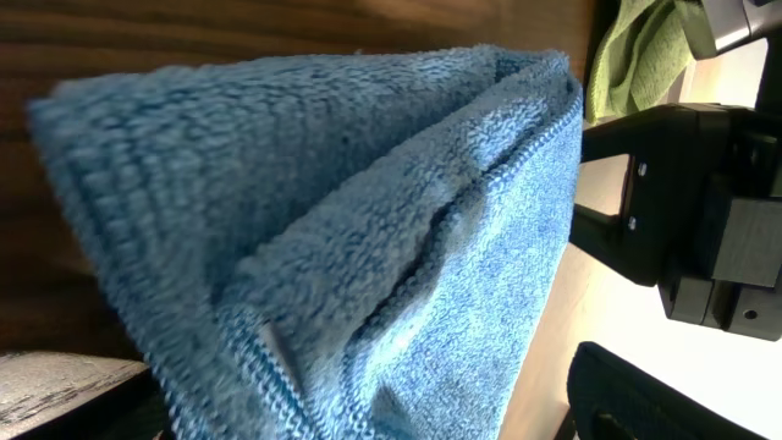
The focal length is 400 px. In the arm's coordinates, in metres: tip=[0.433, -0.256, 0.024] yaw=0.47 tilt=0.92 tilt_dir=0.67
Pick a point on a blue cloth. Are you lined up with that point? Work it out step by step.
Blue cloth: at (381, 309)
Where the gripper would land, going straight down: (294, 313)
Gap right in the image ~ -0.005 m, after correcting for the viewing angle (in raw pixels, the point is right of the landing spot)
Gap up in the image ~ 0.017 m
Image right, in the arm's axes = (cos(yaw), sin(yaw)) = (cos(0.47), sin(0.47)) = (0.892, 0.453)
Image up, in the arm's axes = (-sin(yaw), cos(yaw)) = (-0.453, 0.892)
Move = gap right * image right + gap up * image up = -0.005 * (0.892, 0.453) + 0.017 * (-0.453, 0.892) = (-0.012, 0.013) m
Goal = tip + move = (0.433, -0.256) + (-0.012, 0.013) = (0.421, -0.243) m
Distance to move = sqrt((-0.012)**2 + 0.013**2) = 0.018 m
Lined up (within 0.02 m)? 0.018 < 0.02, so yes
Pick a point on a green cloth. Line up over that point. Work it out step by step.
Green cloth: at (642, 59)
Where the gripper would land, going straight down: (294, 313)
Gap right in the image ~ 0.325 m
Gap up in the image ~ 0.094 m
Image right, in the arm's axes = (cos(yaw), sin(yaw)) = (cos(0.47), sin(0.47)) = (0.892, 0.453)
Image up, in the arm's axes = (-sin(yaw), cos(yaw)) = (-0.453, 0.892)
Move = gap right * image right + gap up * image up = 0.325 * (0.892, 0.453) + 0.094 * (-0.453, 0.892) = (0.247, 0.231) m
Goal = tip + move = (0.433, -0.256) + (0.247, 0.231) = (0.680, -0.025) m
Distance to move = sqrt(0.247**2 + 0.231**2) = 0.338 m
Lined up already (within 0.02 m)? 0.338 >= 0.02, so no
